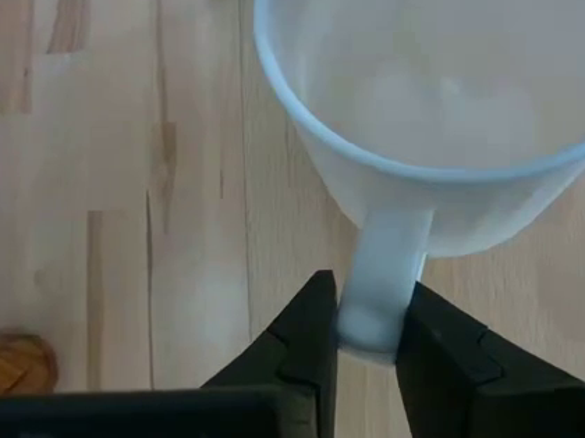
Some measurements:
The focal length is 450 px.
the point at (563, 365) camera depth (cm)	17
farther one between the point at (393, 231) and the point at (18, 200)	point at (18, 200)
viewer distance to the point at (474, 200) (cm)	9
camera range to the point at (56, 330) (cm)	33
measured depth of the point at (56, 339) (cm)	33
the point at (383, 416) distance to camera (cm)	31
